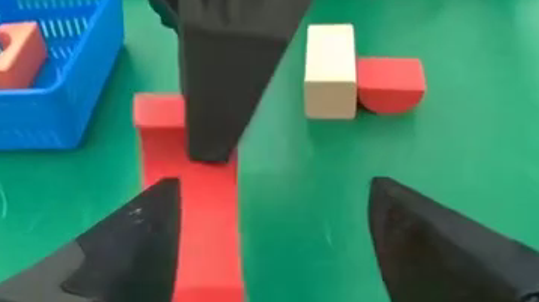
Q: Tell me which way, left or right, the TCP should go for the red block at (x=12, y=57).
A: left
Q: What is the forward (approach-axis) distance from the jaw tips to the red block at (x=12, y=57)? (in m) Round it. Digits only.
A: 0.22
